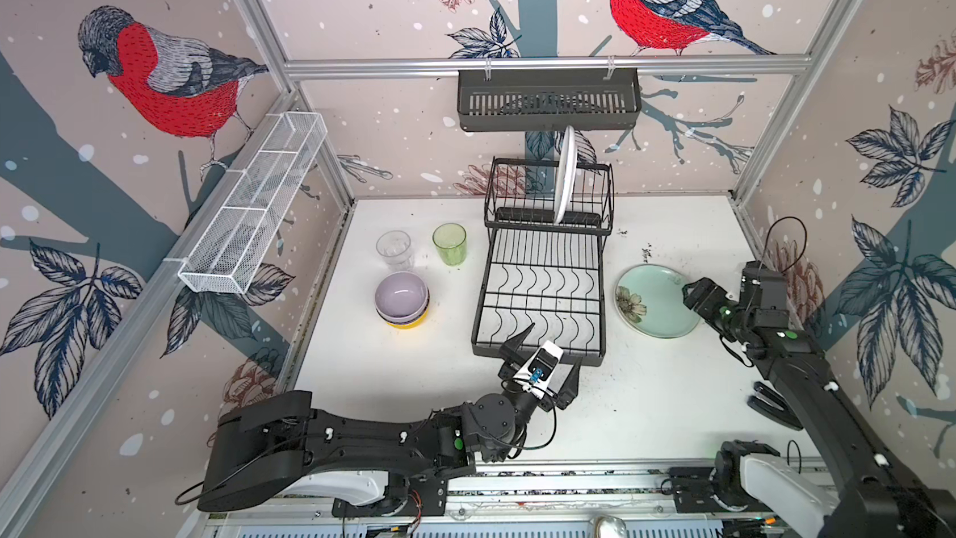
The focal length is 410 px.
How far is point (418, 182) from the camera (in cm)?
123.8
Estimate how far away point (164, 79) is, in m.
0.66
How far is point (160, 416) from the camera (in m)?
0.65
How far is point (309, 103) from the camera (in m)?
1.02
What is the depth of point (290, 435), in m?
0.49
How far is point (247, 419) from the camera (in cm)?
46.7
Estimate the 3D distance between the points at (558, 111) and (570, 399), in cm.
72.1
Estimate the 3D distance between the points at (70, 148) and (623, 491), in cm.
99.0
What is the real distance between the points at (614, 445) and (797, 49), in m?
0.94
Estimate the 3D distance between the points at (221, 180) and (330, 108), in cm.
39.4
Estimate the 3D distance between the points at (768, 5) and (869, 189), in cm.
43.2
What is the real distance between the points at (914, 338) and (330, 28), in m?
1.27
